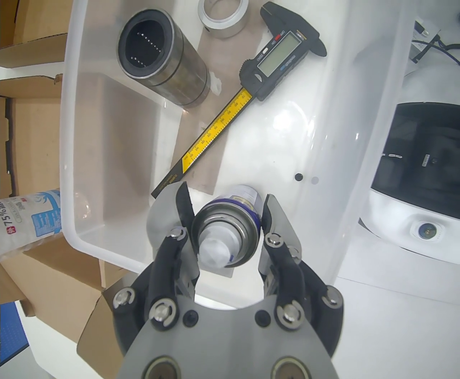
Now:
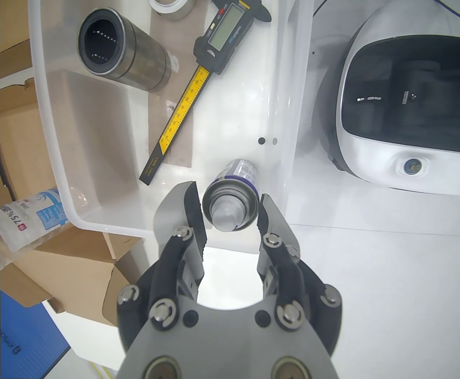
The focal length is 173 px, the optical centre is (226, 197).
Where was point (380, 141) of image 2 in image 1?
[397, 199]
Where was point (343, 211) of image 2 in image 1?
[346, 261]
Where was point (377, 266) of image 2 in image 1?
[372, 324]
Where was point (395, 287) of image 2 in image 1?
[386, 348]
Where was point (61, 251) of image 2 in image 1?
[47, 261]
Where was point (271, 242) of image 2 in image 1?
on the gripper
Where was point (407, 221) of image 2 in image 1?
[409, 282]
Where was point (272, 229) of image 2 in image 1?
on the gripper
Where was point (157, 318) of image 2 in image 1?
on the gripper
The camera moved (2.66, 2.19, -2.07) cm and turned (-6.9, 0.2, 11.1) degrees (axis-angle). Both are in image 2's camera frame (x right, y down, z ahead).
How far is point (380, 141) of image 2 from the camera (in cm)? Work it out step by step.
Same point in image 1: (397, 199)
Lens distortion: too large to triangulate
Estimated depth ≈ 51.1 cm
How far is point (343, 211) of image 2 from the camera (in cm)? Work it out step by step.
Same point in image 1: (346, 261)
Lens distortion: small
Corrected for the turn = (346, 261) rotated by (6.9, -0.2, -11.1) degrees = (350, 215)
Shift in x = 350 − 343 = 7 px, too small to triangulate
Estimated depth ≈ 91.0 cm
